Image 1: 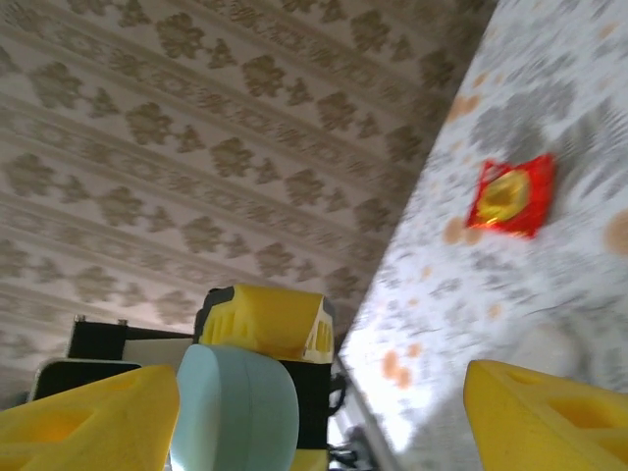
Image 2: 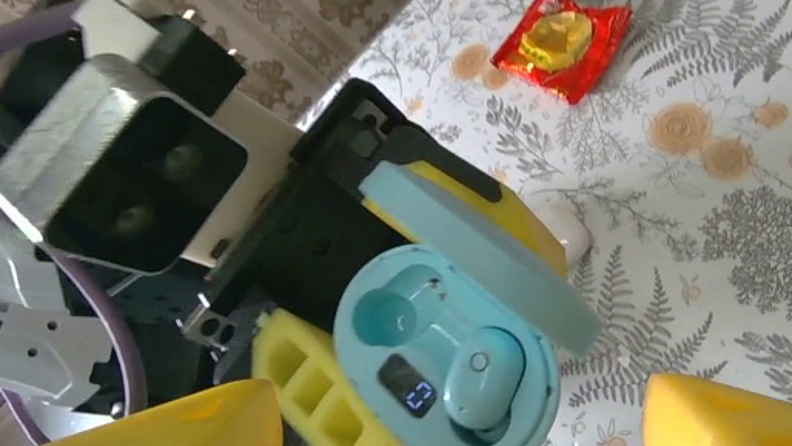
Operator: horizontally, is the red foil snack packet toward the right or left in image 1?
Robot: Right
